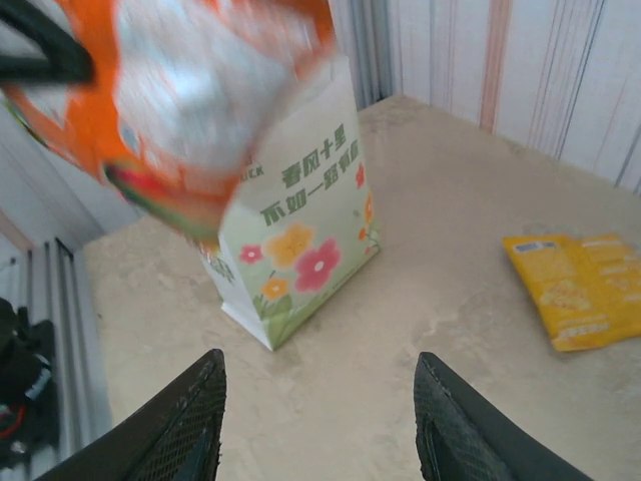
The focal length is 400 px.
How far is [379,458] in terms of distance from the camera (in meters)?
0.359

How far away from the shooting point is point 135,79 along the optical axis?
0.143 metres

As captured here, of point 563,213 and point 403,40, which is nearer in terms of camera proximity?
point 563,213

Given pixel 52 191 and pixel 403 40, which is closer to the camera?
pixel 52 191

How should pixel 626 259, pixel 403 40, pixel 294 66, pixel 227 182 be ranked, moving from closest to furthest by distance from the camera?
pixel 294 66
pixel 227 182
pixel 626 259
pixel 403 40

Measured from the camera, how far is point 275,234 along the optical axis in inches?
14.40

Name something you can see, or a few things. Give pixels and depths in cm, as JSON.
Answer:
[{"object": "orange packet", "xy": [190, 95], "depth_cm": 13.8}, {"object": "bag", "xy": [300, 215], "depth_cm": 37.3}, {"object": "yellow-orange packet", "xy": [581, 289], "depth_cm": 41.3}]

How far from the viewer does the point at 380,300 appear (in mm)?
484

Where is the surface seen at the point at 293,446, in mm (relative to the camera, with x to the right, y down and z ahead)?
(-24, 202, 381)

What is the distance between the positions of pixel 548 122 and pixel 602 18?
0.498ft

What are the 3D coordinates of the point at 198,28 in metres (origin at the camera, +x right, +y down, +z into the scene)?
(-0.039, -0.068, 0.128)

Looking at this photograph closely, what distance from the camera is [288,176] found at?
342mm

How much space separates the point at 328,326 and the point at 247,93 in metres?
0.371

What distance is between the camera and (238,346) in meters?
0.477

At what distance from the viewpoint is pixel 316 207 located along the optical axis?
0.383 metres

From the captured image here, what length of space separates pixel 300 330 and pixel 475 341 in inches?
7.75

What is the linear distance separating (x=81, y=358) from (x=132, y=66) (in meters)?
0.499

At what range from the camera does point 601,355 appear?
384 mm
